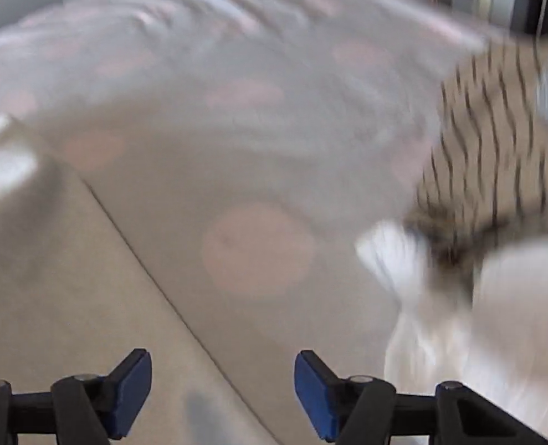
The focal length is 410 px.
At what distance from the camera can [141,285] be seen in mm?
241

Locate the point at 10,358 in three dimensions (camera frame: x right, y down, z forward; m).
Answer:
(-0.137, 0.070, 0.176)

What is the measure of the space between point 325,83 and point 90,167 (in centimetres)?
22.7

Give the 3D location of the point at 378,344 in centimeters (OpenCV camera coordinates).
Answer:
(5.7, 6.4, 21.1)

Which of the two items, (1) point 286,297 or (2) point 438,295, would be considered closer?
(2) point 438,295

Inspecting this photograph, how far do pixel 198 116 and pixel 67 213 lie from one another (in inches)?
5.94

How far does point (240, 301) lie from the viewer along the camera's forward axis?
0.760 feet

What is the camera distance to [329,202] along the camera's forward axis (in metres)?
0.28

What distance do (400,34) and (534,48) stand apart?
11.50 inches

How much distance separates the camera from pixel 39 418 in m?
0.07

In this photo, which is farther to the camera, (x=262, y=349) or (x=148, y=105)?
(x=148, y=105)

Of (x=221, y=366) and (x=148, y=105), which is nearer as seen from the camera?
(x=221, y=366)

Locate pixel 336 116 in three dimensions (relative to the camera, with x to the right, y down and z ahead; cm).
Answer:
(5.4, -9.1, 34.3)

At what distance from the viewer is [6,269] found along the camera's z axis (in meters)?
0.20

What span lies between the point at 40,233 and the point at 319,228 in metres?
0.18

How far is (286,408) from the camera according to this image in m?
0.19

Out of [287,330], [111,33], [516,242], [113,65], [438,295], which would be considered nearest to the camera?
[516,242]

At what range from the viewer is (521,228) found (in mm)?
141

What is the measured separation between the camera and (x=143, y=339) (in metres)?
0.22

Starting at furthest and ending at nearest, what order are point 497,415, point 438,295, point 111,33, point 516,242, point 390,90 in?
point 111,33 > point 390,90 > point 438,295 > point 516,242 > point 497,415

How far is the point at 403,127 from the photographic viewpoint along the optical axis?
13.07 inches

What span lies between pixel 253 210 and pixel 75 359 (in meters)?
0.15
